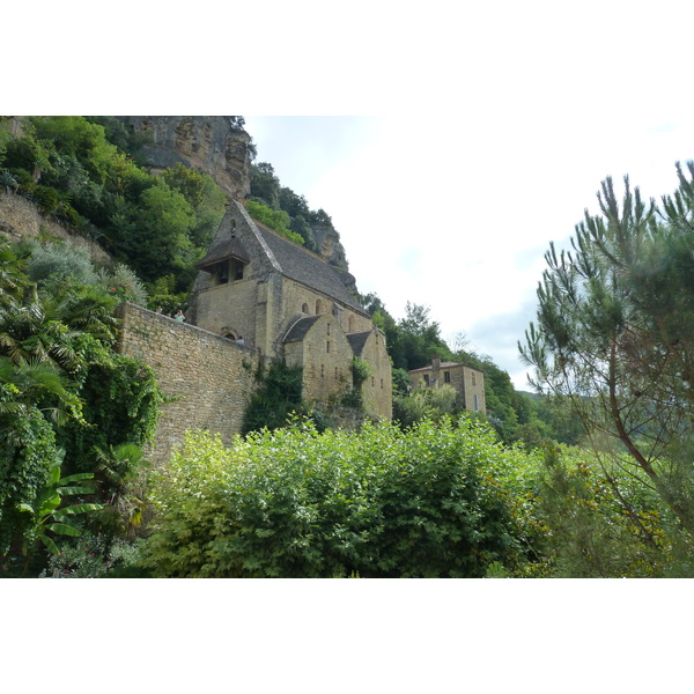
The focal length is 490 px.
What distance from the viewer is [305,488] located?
7.40 metres

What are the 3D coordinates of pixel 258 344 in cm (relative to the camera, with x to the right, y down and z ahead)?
(-356, -12, 1986)

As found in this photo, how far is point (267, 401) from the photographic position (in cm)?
1777

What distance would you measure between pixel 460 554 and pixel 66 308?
9717mm

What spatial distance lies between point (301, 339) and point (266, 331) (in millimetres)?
1442

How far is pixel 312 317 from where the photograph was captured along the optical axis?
21312 millimetres

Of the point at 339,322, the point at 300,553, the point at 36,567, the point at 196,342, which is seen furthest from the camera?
the point at 339,322

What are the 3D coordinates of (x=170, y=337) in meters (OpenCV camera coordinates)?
(-5.02, -0.28, 14.02)

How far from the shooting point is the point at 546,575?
6.16m

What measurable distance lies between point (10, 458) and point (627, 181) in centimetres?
962

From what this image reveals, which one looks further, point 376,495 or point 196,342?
point 196,342

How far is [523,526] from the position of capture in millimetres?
7254

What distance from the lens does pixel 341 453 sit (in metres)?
8.16

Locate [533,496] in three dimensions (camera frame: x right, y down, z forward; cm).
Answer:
(285, 229, 752)

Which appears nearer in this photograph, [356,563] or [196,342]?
[356,563]

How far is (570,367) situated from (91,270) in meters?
18.9

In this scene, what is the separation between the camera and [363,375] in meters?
22.9

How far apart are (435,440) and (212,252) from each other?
58.2 ft

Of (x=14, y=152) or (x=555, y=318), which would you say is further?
(x=14, y=152)

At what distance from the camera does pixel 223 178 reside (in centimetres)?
4562

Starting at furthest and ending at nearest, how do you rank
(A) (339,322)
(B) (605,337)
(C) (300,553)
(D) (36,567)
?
(A) (339,322) → (D) (36,567) → (C) (300,553) → (B) (605,337)

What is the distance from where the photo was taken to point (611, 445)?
578 centimetres

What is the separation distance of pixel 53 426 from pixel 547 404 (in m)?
8.75
